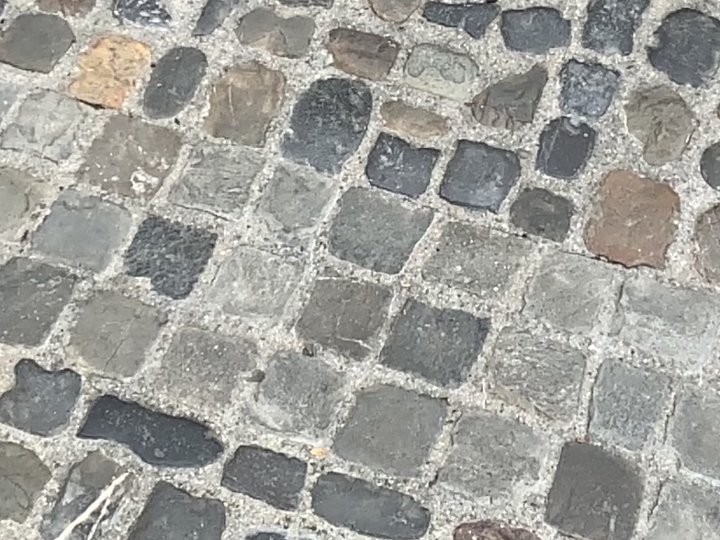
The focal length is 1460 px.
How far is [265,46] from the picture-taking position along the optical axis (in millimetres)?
1773

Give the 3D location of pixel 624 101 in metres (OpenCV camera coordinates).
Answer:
(0.31, -0.20, 1.72)

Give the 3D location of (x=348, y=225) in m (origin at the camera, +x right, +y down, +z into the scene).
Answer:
(-0.01, -0.05, 1.65)

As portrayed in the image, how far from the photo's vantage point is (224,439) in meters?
1.52

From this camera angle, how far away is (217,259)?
163 cm

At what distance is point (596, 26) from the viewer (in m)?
1.77

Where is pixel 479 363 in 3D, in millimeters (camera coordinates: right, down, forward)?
(127, 98, 1564)

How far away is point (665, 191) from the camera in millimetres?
1656

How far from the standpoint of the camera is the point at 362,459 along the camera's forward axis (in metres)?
1.51

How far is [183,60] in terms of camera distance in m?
1.77

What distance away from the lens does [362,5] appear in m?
1.80

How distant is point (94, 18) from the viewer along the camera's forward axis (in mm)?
1808
